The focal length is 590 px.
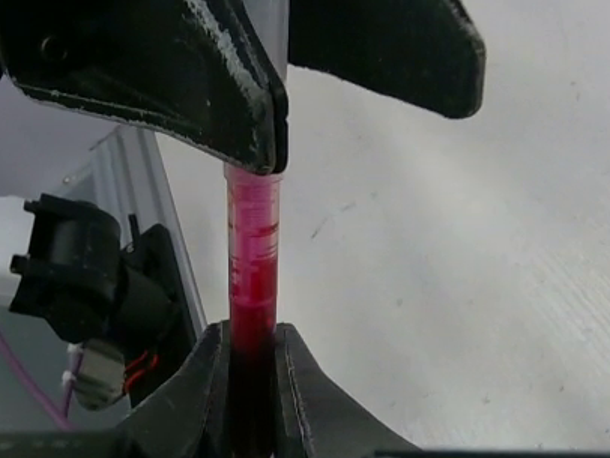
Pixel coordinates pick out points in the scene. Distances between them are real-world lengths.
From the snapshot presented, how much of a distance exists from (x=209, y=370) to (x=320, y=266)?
0.347m

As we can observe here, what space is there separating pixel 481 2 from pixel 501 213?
20.0cm

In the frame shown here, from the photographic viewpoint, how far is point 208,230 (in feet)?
1.767

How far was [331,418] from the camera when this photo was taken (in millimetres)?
86

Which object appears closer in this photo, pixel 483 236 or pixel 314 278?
pixel 483 236

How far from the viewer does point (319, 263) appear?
0.454 metres

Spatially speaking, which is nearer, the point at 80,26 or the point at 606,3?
the point at 80,26

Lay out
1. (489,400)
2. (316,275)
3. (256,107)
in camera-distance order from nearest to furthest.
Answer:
(256,107)
(489,400)
(316,275)

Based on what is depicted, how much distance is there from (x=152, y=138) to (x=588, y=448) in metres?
0.513

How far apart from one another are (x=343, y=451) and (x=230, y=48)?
53 millimetres

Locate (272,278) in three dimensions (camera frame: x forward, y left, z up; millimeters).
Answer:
(117, 7, -10)

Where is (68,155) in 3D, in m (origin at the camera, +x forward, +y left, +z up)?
(0.695, 0.286, 0.089)

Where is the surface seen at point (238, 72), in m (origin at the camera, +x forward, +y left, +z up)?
(0.077, 0.009, 0.020)

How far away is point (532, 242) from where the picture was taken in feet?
1.236

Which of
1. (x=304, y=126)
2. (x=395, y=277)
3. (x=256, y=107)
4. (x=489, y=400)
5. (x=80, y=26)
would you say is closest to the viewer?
(x=256, y=107)

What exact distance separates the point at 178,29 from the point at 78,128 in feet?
2.130

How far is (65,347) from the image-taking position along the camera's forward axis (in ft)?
1.842

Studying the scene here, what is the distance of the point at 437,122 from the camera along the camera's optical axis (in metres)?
0.458

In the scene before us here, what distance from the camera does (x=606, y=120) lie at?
0.389m

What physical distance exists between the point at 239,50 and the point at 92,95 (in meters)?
0.047

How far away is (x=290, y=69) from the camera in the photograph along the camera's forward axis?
1.908 ft

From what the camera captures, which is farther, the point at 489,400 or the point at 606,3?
the point at 606,3

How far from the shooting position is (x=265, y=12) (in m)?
0.094
